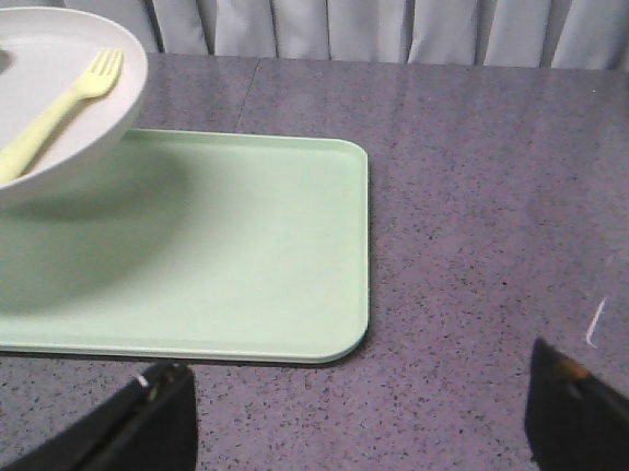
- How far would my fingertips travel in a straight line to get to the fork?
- 380 millimetres
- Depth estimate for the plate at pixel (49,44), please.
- 432 millimetres
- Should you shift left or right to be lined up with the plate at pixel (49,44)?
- left
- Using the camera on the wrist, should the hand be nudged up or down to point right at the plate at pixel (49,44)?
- up
